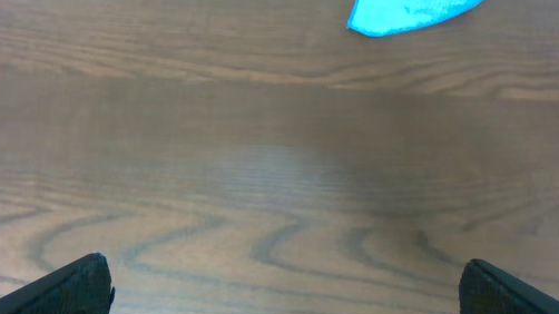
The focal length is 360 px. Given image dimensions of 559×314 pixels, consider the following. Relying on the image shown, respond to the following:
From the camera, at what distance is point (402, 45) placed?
0.496m

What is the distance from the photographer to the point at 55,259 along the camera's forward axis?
0.370m

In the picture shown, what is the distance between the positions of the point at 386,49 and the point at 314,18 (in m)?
0.111

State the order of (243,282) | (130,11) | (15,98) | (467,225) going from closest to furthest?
(243,282) < (467,225) < (15,98) < (130,11)

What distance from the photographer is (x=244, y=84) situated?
46.3cm

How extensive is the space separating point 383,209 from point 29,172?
1.314 feet

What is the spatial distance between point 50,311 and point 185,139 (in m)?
0.366

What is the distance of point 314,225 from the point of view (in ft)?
1.281

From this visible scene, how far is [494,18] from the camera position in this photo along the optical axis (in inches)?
20.52

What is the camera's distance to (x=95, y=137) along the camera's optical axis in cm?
42.7

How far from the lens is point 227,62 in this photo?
1.562 feet

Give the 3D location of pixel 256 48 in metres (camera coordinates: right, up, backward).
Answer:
(-0.031, 0.147, -0.487)

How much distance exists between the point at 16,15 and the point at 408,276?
24.01 inches

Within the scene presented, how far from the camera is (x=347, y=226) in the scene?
39.1 cm

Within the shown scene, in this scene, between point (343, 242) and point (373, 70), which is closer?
point (343, 242)

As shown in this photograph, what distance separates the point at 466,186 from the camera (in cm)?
41.3

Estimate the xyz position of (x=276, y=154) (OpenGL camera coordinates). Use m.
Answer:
(-0.003, 0.003, -0.423)

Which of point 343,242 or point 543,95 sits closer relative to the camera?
point 343,242

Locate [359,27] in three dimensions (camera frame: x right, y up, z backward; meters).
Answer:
(0.109, 0.178, -0.493)

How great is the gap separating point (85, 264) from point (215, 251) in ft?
0.983

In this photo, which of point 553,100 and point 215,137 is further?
point 553,100

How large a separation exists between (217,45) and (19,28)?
0.901ft

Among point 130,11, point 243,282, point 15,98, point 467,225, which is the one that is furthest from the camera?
point 130,11
